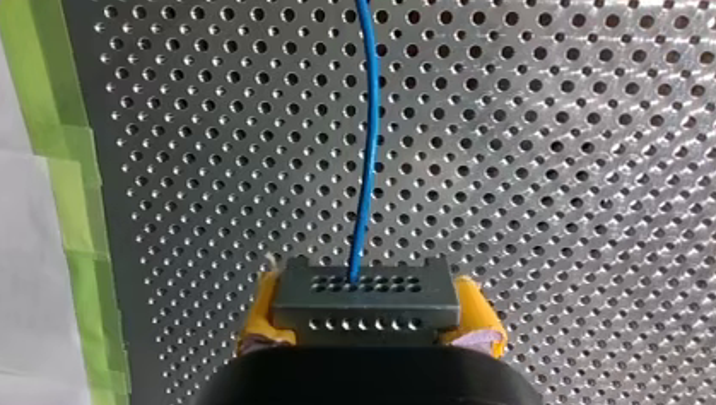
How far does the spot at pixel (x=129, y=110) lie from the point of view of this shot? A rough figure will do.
Roughly 37 cm from the viewpoint.

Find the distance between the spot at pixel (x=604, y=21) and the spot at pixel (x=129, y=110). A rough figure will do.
It comes to 32 cm.

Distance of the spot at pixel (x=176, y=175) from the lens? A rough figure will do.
The camera is 39 cm from the spot at pixel (x=176, y=175).

